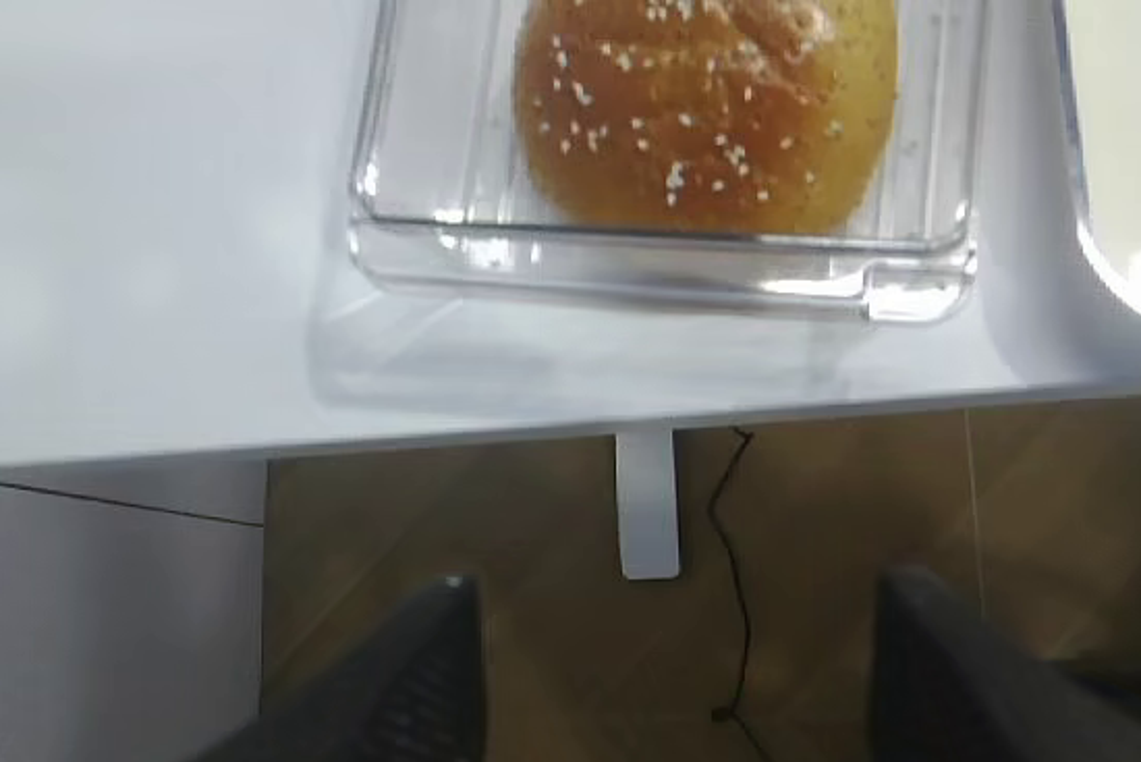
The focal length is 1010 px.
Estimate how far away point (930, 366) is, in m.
0.248
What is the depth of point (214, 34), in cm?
30.1
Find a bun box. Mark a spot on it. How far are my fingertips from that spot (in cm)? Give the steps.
Where the fingertips would meet: pixel (672, 688), depth ≈ 12.1 cm
Bun box: pixel (662, 237), depth ≈ 21.5 cm
Forward = object depth − fingertip depth = 21.5 − 12.1 = 9.4 cm
Right of the fingertips ≈ -0.1 cm
Down from the fingertips ≈ -7.4 cm
Total distance = √(forward² + right² + down²) = √(9.4² + (-0.1)² + (-7.4)²) = 12.0 cm
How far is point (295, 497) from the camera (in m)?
1.208
